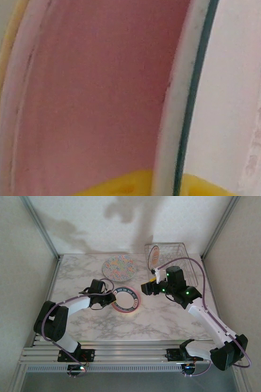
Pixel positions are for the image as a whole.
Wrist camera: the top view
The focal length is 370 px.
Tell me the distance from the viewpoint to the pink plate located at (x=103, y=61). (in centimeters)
Estimated at 13.1 centimeters.
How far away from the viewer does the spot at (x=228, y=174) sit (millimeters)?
It's about 180 millimeters away.
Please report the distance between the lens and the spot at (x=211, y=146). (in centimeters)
Approximately 16.9 centimeters.
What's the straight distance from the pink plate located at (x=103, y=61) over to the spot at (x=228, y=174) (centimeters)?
roughly 9.1 centimeters
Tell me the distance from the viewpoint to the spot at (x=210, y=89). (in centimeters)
Maybe 15.9 centimeters.
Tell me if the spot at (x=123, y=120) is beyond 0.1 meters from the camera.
yes
